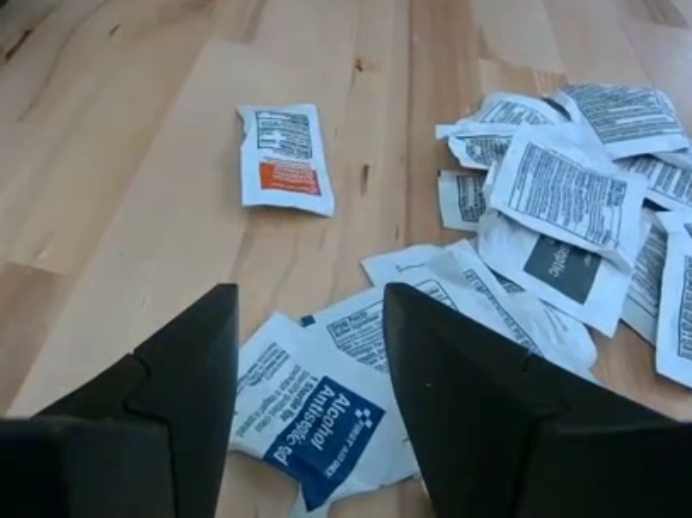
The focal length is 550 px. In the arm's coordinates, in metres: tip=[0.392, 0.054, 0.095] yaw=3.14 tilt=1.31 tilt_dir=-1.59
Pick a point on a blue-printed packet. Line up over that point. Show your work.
Blue-printed packet: at (322, 420)
Spot straight below the gripper: (299, 436)
Offset right in the picture ≈ 0.006 m
Offset up in the picture ≈ 0.004 m
Picture right, in the arm's axes = (cos(yaw), sin(yaw)) = (cos(3.14), sin(3.14)) = (-1.000, 0.002)
Picture up, in the arm's axes = (-sin(yaw), cos(yaw)) = (-0.002, -1.000)
Move = offset right · picture right + offset up · picture up = 0.006 · (-1.000, 0.002) + 0.004 · (-0.002, -1.000) = (-0.006, -0.004) m
New position = tip + move = (0.392, 0.054) + (-0.006, -0.004) = (0.386, 0.050) m
Length of the move = √((-0.006)² + (-0.004)²) = 0.007 m
Lined up before moving (within 0.02 m)? 0.007 < 0.02, so yes
